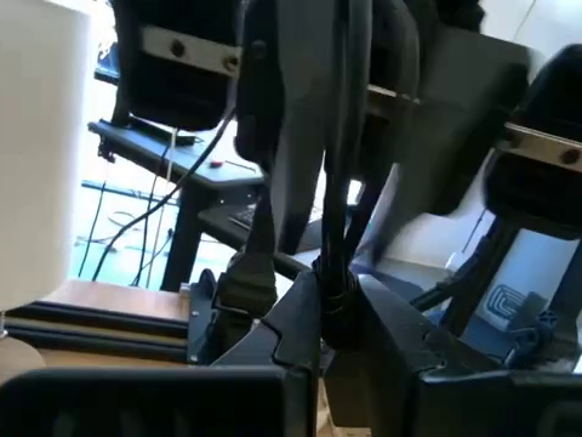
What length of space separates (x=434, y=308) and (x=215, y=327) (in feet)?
1.176

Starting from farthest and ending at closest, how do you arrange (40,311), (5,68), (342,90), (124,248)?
(124,248)
(40,311)
(5,68)
(342,90)

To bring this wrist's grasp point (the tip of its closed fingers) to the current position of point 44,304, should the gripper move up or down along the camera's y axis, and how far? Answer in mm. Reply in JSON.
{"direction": "down", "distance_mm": 102}

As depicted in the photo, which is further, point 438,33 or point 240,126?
point 240,126

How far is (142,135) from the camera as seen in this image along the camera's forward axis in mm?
1097

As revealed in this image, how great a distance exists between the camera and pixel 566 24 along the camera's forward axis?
8.907 ft

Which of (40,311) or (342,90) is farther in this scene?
(40,311)

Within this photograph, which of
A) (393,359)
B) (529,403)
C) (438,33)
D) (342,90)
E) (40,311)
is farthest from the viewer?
(40,311)

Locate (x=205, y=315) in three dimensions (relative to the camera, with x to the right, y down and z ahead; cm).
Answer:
(-13.9, 15.7, 64.0)

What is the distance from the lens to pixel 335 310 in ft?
0.318

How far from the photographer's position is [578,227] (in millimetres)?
143

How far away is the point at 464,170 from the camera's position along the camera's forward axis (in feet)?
0.433

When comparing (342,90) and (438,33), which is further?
(438,33)

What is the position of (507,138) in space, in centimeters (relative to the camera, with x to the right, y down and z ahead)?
(7.5, -2.8, 13.5)

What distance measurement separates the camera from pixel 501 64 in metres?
0.114

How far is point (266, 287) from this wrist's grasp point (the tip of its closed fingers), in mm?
460

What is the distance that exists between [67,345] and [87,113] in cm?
34.3

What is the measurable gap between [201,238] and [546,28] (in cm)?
304.7

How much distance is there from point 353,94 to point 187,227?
0.939 metres

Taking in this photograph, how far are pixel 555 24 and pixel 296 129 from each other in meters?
3.504

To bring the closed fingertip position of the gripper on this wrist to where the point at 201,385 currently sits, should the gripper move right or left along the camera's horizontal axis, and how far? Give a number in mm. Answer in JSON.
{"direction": "left", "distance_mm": 20}

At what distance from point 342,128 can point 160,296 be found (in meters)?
0.655

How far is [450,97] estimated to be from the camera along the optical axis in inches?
4.60

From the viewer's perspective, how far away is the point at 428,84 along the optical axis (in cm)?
11.6

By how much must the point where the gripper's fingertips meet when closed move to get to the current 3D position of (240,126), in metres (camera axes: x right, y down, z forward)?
(-0.030, -0.053, 0.031)

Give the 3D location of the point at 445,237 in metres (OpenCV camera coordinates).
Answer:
(1.442, 0.176, 3.633)

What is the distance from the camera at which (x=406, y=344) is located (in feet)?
0.218
